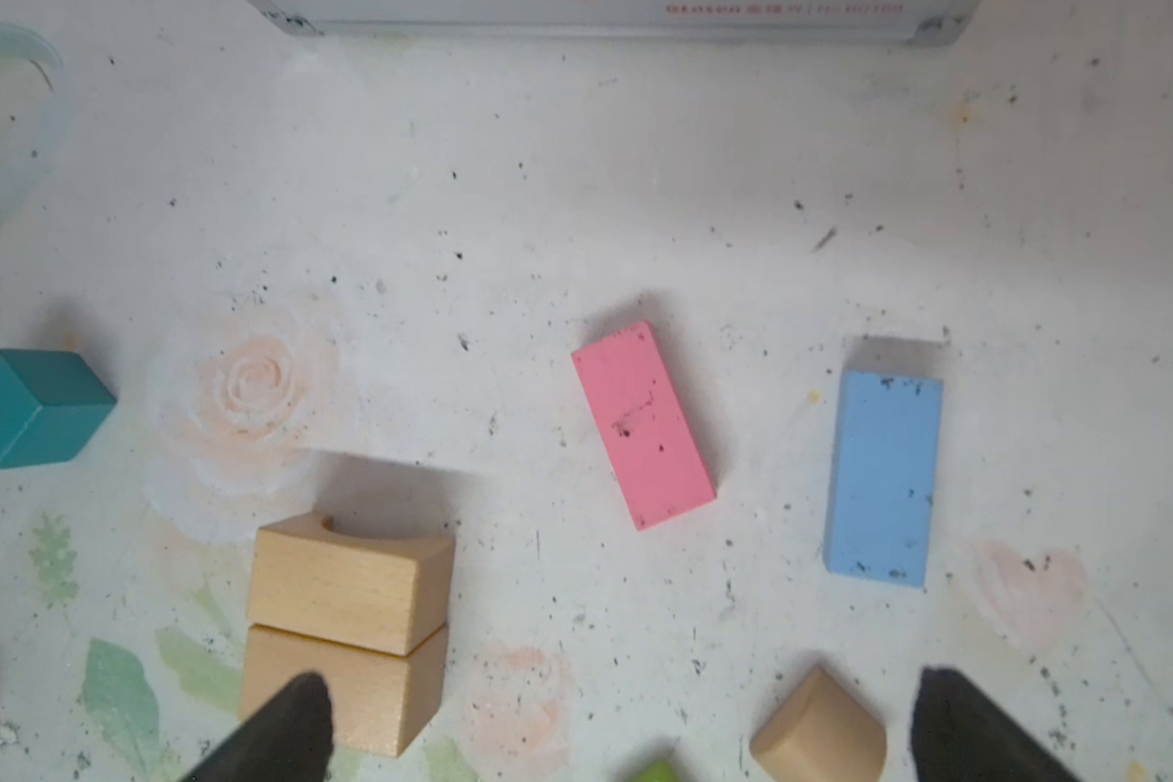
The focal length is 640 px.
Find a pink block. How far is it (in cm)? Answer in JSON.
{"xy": [658, 464], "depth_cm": 21.0}
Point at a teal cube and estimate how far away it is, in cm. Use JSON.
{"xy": [35, 405], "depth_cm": 23.2}
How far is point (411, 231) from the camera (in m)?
0.245
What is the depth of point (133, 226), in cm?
26.4
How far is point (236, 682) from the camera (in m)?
0.246
